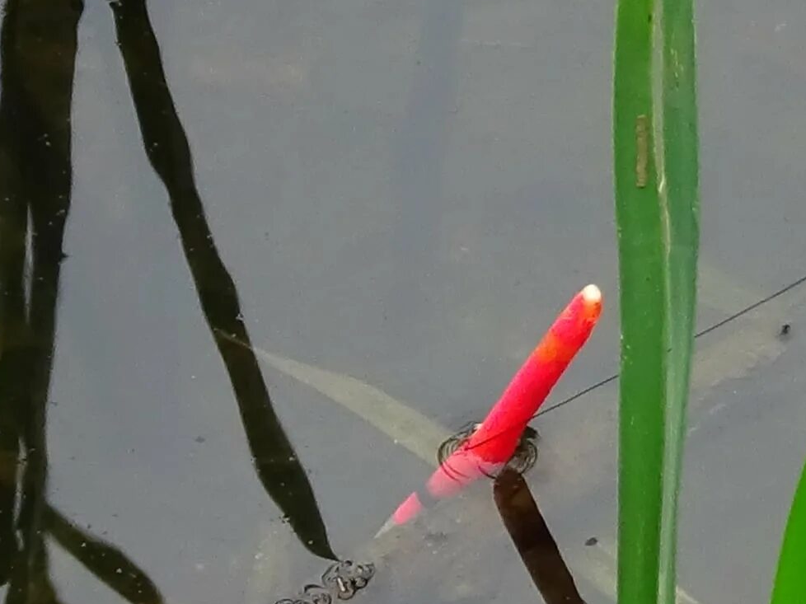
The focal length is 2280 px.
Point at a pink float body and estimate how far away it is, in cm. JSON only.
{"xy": [512, 406], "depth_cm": 71.9}
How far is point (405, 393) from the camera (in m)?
0.75
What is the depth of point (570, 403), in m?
0.76
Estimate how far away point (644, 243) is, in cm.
43.8
